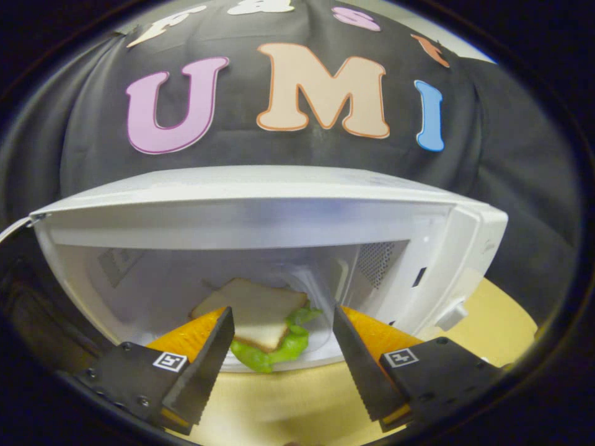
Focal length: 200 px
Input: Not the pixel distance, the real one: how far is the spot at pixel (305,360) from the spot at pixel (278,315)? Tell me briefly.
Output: About 7 cm.
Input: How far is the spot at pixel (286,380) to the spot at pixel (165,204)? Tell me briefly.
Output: Close to 27 cm.
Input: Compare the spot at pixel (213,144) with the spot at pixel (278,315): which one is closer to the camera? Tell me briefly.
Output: The spot at pixel (278,315).
